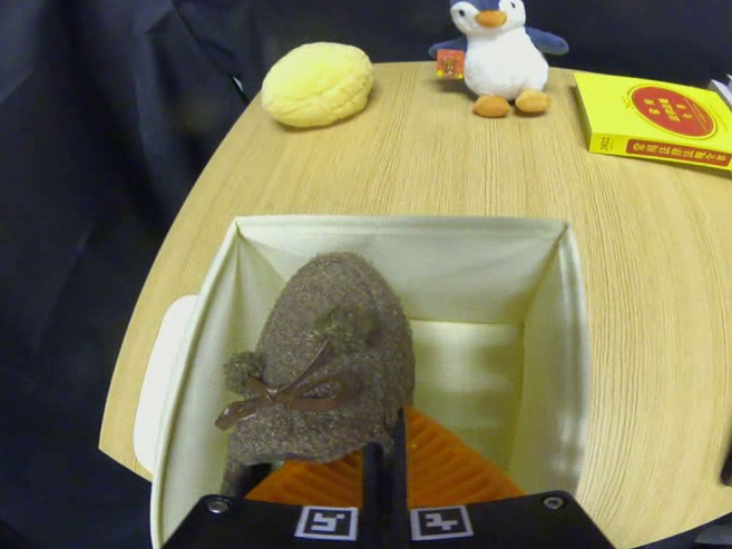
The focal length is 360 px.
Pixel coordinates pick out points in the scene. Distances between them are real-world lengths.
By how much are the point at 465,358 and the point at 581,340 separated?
153 mm

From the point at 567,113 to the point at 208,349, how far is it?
539mm

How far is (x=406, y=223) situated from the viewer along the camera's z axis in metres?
0.197

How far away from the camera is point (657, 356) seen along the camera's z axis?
0.260 m

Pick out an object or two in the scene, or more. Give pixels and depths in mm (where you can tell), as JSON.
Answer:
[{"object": "wooden worktop", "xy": [662, 248], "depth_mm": 304}, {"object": "desk", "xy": [438, 172], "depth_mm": 421}, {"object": "bow", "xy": [273, 394], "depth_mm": 120}, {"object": "open cream cloth box", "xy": [564, 336]}]

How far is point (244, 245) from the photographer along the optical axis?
23.2 cm

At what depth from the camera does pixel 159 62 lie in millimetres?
617

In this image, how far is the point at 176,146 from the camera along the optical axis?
2.536ft

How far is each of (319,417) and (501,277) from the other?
6.28 inches

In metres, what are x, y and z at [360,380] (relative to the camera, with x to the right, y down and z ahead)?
(-0.002, 0.044, 0.127)

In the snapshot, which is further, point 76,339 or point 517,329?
point 76,339

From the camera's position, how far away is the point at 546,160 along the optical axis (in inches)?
15.38

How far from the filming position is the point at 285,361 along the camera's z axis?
134 millimetres

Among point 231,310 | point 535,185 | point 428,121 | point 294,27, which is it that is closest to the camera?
point 231,310

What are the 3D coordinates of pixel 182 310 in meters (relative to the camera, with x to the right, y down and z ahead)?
(-0.237, 0.054, 0.428)

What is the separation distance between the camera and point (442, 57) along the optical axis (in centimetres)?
41.8

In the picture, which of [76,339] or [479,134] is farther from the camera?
[76,339]

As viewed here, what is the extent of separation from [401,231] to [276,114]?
1.252 ft
